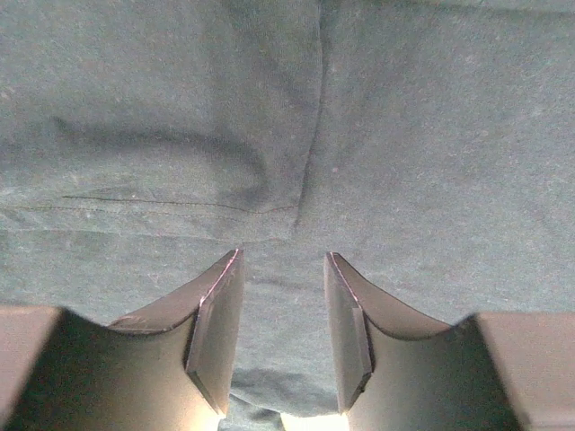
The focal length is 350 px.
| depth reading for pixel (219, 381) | 0.098 metres |
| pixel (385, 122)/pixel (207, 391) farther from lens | pixel (385, 122) |
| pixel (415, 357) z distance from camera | 0.048 metres |
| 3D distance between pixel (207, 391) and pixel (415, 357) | 0.055 metres |
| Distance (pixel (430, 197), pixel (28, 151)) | 0.199 metres |
